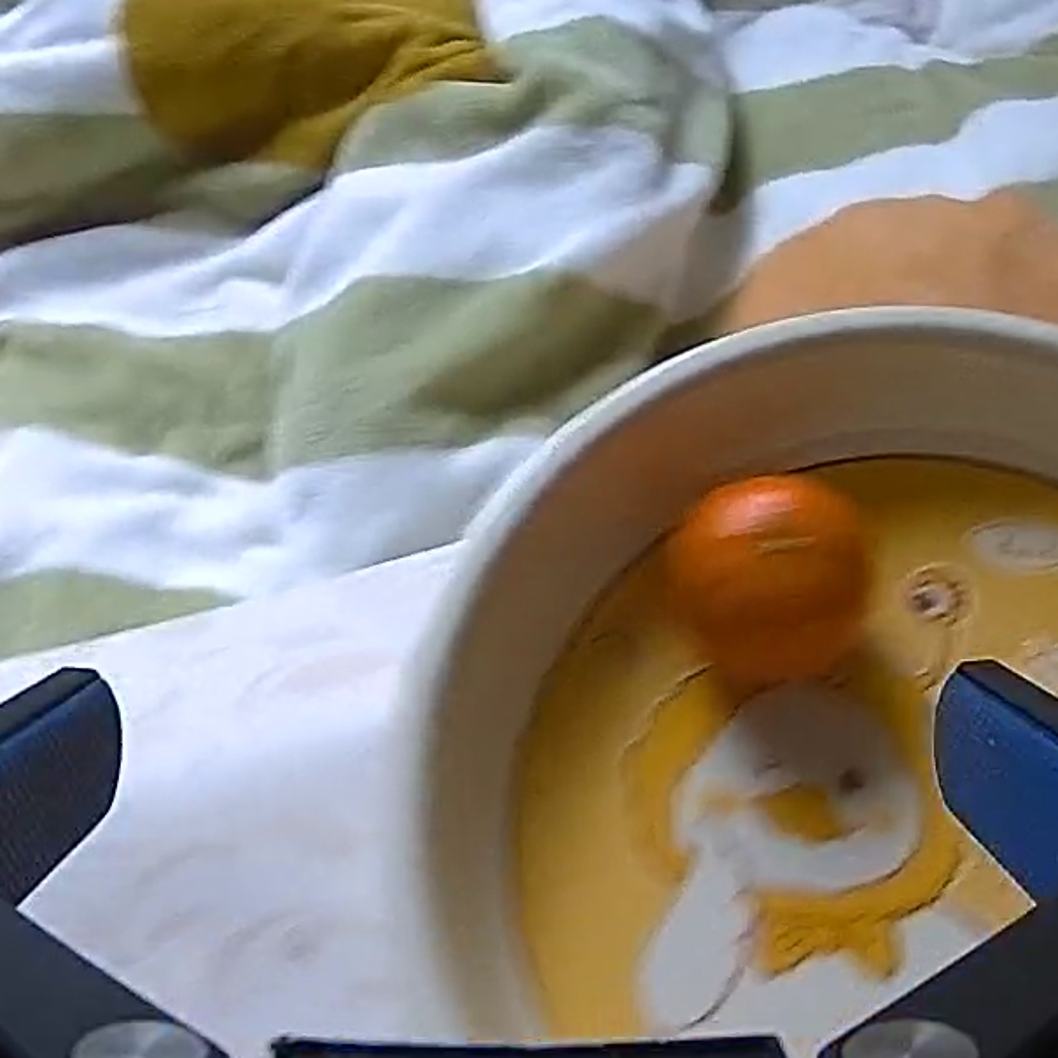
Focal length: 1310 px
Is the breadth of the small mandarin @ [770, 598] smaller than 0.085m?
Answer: yes
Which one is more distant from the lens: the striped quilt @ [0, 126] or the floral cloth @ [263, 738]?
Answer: striped quilt
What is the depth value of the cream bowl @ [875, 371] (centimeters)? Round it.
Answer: 25
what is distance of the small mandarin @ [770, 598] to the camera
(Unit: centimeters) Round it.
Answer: 22
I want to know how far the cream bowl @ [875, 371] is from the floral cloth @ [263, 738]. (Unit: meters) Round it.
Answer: 0.14
